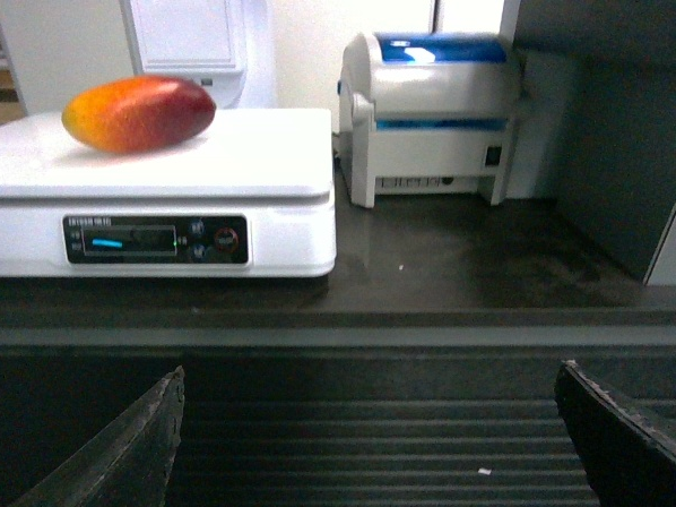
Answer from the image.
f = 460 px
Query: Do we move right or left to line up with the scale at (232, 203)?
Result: Left
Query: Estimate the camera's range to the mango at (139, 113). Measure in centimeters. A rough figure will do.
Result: Approximately 36 centimeters
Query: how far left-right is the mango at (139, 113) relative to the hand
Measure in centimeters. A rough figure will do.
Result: Left 16 centimeters
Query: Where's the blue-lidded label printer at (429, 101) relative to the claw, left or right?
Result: Right
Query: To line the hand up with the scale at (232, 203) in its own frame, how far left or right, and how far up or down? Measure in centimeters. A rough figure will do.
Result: Left 8 centimeters and down 4 centimeters
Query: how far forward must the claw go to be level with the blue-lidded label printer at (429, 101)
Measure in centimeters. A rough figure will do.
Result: Approximately 40 centimeters
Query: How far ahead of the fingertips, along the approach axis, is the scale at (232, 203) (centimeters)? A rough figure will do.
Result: Approximately 23 centimeters
